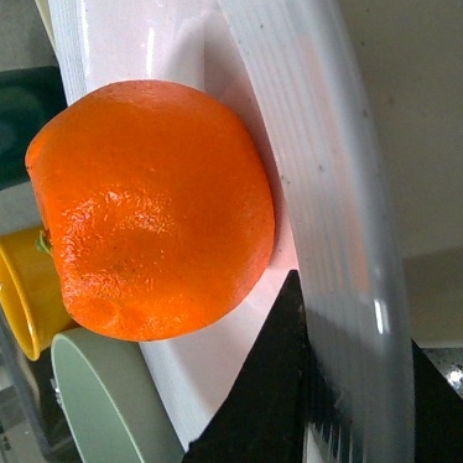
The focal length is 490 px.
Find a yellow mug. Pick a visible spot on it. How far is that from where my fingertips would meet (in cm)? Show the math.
Where the fingertips would meet: at (307, 282), depth: about 10.0 cm
Yellow mug: at (25, 276), depth: about 27.9 cm
Ahead = object depth - fingertip depth = 27.9 - 10.0 = 17.9 cm
Right of the fingertips: about -14.6 cm
Down from the fingertips: about 3.7 cm
Distance = sqrt(ahead^2 + right^2 + down^2) = sqrt(17.9^2 + (-14.6)^2 + 3.7^2) = 23.4 cm
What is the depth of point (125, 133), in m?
0.120
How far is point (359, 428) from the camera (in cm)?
6.7
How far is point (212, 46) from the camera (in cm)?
15.2
